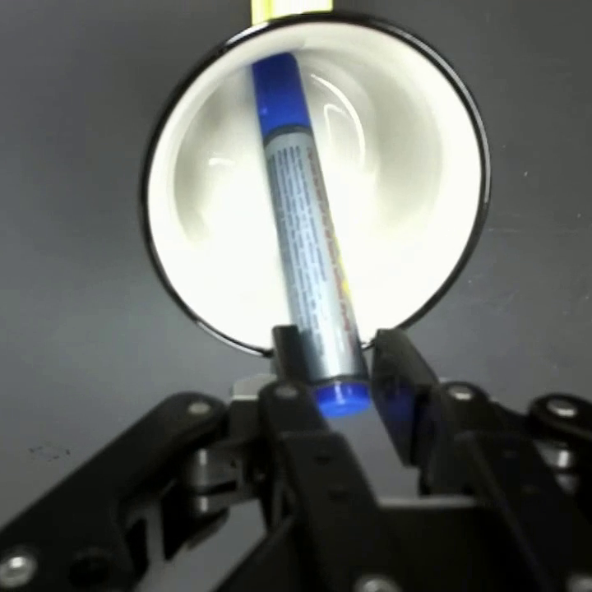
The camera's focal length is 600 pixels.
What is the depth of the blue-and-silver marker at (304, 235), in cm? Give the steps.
Real size ~ 1.7 cm
Edge pixels: (278, 242), (333, 229)
Size in the image = sqrt((333 - 278)**2 + (242 - 229)**2) = 57 px
Distance from the camera = focal length * real size / size in the image = 600 * 1.7 / 57 = 17.9 cm
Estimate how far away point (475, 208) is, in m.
0.171
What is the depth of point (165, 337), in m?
0.280
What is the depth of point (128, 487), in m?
0.096
